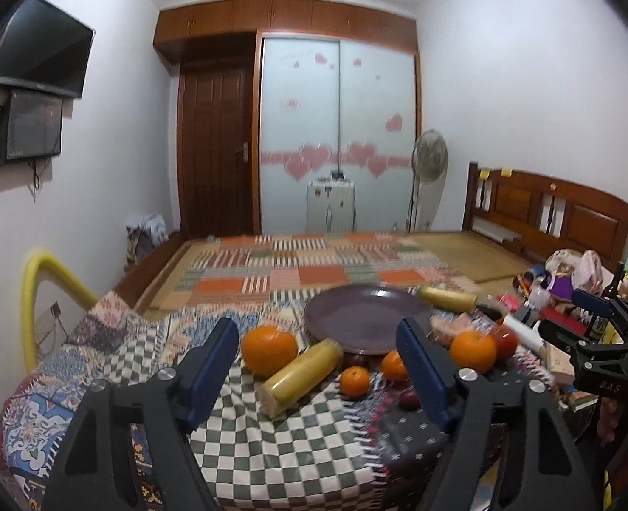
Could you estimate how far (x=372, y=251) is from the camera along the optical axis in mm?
1272

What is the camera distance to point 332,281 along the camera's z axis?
961 millimetres

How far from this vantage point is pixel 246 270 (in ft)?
3.447

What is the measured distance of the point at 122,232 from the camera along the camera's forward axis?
154.9 cm

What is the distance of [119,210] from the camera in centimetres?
149.3

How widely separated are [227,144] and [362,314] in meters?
2.680

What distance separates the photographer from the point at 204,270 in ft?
3.408

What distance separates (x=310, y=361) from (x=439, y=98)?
95.36 inches

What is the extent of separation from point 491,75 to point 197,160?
9.364ft

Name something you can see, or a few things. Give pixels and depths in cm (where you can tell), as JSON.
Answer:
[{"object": "purple plate", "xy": [362, 319], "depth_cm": 38.9}, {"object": "yellow curved tube", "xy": [28, 298]}, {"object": "red tomato", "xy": [507, 342], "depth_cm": 25.8}]

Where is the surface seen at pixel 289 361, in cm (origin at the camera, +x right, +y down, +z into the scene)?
(-2.8, 11.9, 27.4)

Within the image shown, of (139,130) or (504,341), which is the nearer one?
(504,341)

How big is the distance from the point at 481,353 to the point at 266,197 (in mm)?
2174

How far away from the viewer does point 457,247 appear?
135.7 centimetres

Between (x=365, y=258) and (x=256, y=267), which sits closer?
(x=256, y=267)

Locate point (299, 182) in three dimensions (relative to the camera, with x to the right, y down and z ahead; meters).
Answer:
(-0.128, -0.643, 2.231)

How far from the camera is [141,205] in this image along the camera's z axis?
1871 mm

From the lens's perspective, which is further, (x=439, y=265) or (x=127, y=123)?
(x=127, y=123)
